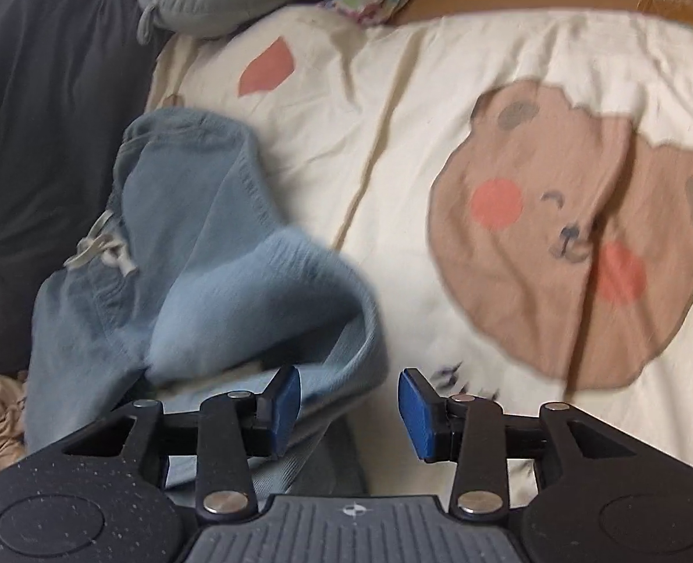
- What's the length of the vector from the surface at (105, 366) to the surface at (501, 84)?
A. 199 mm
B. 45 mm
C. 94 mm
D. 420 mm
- D
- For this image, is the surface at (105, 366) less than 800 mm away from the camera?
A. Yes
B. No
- A
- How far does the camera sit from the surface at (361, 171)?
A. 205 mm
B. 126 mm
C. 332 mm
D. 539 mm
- C
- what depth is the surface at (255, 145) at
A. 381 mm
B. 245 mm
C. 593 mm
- A
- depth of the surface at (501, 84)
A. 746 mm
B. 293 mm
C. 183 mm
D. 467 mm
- B
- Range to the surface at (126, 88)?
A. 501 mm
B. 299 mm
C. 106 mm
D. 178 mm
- A
